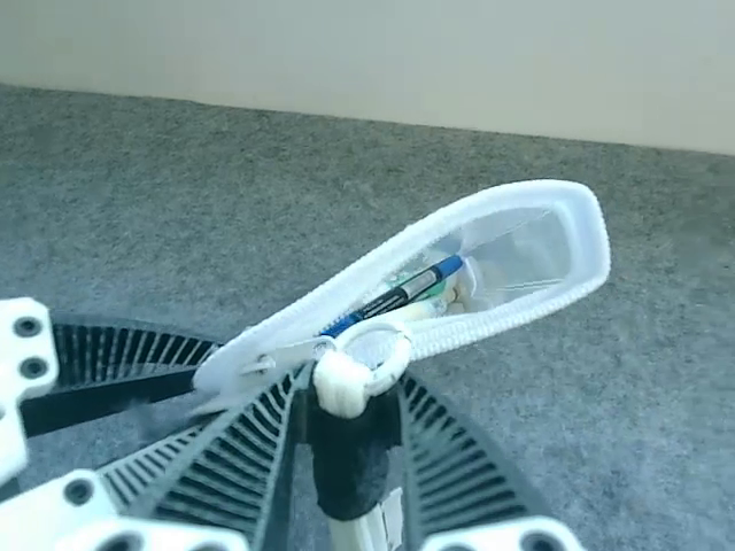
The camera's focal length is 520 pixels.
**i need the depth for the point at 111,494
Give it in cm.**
12.0cm.

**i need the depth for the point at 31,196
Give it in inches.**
17.6in.

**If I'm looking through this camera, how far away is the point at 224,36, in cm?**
47.9cm.

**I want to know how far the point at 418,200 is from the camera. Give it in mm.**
427mm.

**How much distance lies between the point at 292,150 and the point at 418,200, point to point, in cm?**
13.4cm.

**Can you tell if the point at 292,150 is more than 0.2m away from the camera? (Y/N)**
Y.

